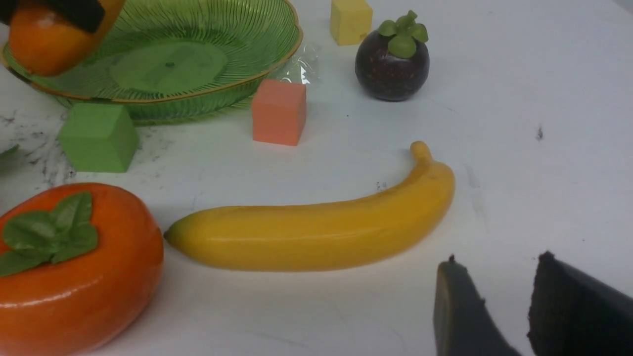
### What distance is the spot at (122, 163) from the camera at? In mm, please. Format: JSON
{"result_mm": 322}

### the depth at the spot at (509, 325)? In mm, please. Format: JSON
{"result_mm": 250}

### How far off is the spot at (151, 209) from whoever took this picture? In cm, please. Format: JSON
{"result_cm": 30.4}

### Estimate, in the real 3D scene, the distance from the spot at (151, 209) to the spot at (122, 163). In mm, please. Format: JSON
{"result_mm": 46}

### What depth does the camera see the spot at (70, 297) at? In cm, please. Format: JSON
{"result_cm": 19.1}

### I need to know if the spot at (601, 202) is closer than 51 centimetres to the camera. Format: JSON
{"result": true}

